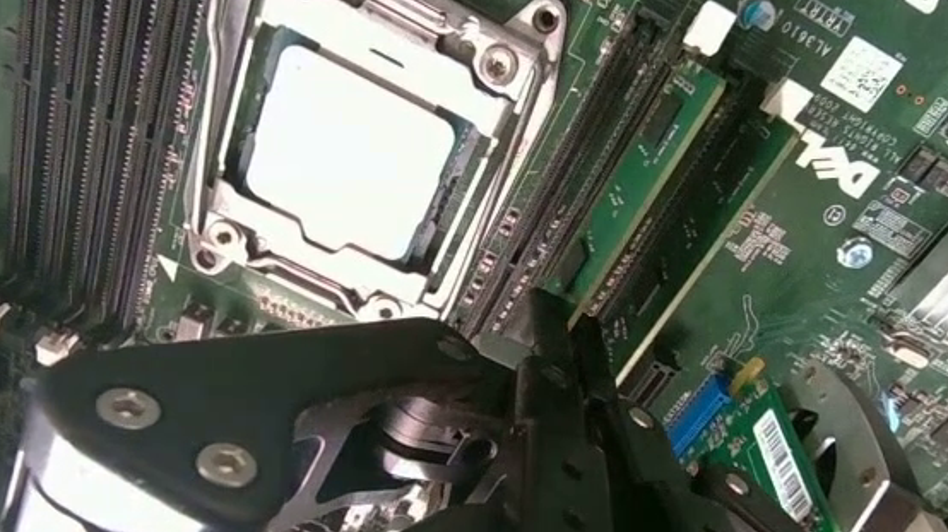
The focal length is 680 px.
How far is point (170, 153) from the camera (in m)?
0.172
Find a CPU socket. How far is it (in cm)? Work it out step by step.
Location: (379, 124)
Opposite edges: (221, 112), (519, 170)
Size in pixels = √((519 − 221)² + (170 − 112)²) = 304 px
Real size ≈ 7.2 cm
Distance = focal length × real size / size in pixels = 680 × 7.2 / 304 = 16.1 cm
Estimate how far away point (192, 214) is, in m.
0.176
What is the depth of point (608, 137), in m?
0.157
